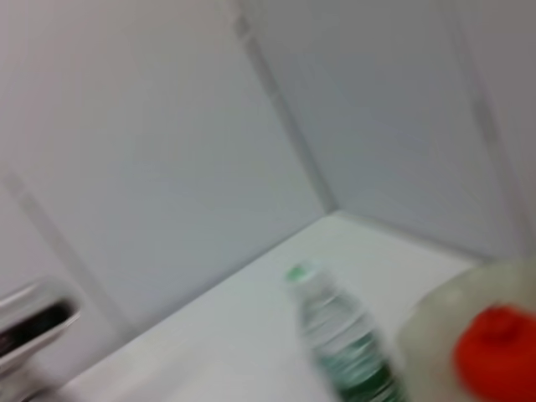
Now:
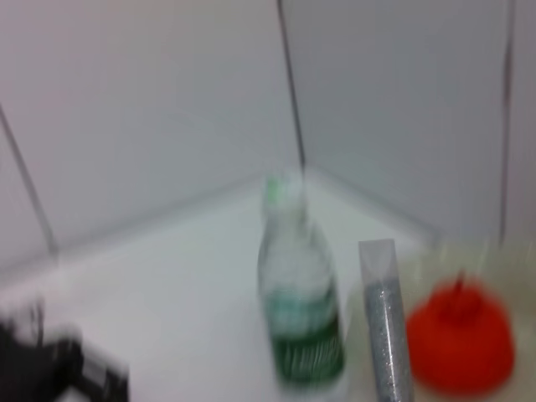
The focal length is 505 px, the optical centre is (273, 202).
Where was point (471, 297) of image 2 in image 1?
[507, 318]
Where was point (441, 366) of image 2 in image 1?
[494, 388]
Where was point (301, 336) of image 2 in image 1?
[356, 388]
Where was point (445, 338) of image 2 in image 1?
[492, 361]
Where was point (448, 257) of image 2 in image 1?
[483, 274]
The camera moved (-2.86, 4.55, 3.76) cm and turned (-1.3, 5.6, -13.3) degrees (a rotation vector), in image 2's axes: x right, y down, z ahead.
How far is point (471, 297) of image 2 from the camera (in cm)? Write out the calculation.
Same point in image 1: (507, 318)
Lens distortion: small
With the camera's turn undone = (507, 318) rotated by (1.3, -5.6, 13.3) degrees = (419, 345)
Parallax in x = 419 - 471 = -52 px
Pixels from centre = 419 - 273 = 146 px
Depth = (focal length * move right - pixels from centre * move ahead) / parallax = (505 * (-2.86) - 146 * 3.76) / (-52) = (-1444.3 - 548.96) / (-52) = -1993.26 / (-52) = 38.3 cm
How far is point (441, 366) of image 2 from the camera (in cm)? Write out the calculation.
Same point in image 1: (494, 388)
Lens distortion: small
With the camera's turn undone = (494, 388) rotated by (1.3, -5.6, 13.3) degrees = (392, 408)
Parallax in x = 392 - 441 = -49 px
Pixels from centre = 392 - 273 = 119 px
Depth = (focal length * move right - pixels from centre * move ahead) / parallax = (505 * (-2.86) - 119 * 3.76) / (-49) = (-1444.3 - 447.44) / (-49) = -1891.74 / (-49) = 38.6 cm
